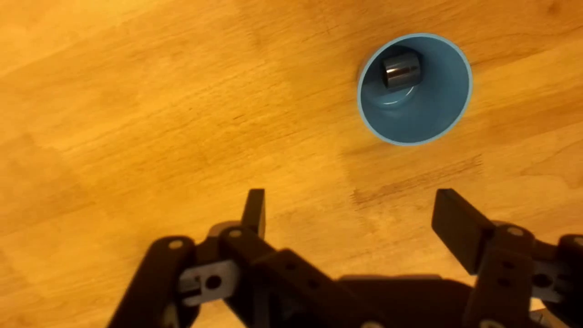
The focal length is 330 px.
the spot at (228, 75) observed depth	0.315 metres
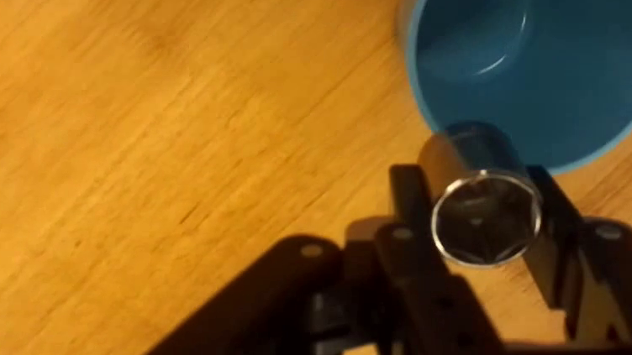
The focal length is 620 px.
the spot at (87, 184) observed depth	0.263 metres
